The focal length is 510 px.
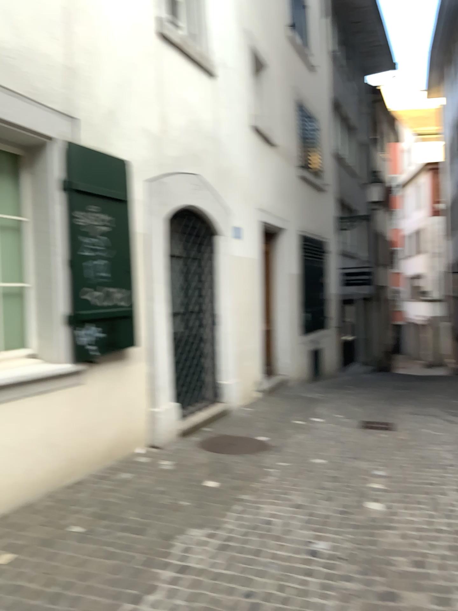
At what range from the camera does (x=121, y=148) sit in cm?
450

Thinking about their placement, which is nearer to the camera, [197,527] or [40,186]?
[197,527]

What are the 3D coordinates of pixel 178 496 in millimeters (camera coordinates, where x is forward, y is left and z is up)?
(3566, 343, -1380)

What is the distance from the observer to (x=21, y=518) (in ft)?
10.6

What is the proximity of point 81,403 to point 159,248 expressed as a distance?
1712 millimetres

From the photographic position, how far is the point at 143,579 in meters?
2.49

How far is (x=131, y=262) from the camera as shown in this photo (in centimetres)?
479

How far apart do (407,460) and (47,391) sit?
2983 millimetres

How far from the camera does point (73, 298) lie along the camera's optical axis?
3.94 m

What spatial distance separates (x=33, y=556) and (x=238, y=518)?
120 centimetres

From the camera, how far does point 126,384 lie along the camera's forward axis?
4.61 metres

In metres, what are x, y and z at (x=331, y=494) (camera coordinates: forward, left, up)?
(3.60, -0.73, -1.38)

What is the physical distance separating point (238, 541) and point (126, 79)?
3.88 m

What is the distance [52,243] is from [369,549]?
2.94 m

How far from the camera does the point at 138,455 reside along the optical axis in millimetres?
4516

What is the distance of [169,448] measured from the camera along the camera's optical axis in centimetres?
477

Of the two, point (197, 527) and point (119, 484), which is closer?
point (197, 527)

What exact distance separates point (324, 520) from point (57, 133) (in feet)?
10.8

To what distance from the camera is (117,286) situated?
4402mm

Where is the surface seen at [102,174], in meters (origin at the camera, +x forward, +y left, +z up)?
(4.17, 1.03, 1.02)
